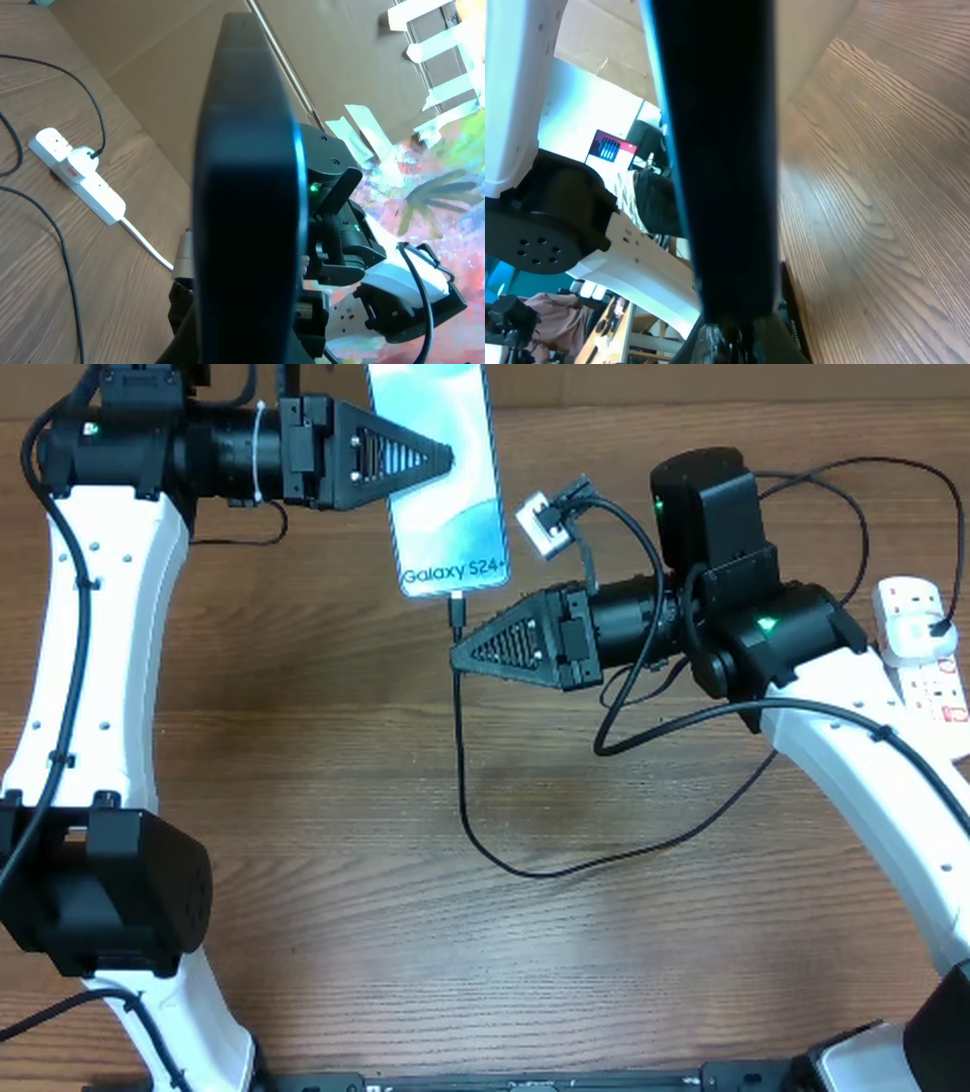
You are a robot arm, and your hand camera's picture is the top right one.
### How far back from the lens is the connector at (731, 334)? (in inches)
2.6 in.

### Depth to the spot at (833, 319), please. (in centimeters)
45.0 cm.

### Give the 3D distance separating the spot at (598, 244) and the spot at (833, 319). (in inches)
13.1 in.

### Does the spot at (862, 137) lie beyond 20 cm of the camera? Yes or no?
Yes.

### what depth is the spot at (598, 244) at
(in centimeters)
29.9 cm.

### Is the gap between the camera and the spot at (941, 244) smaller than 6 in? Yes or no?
No.

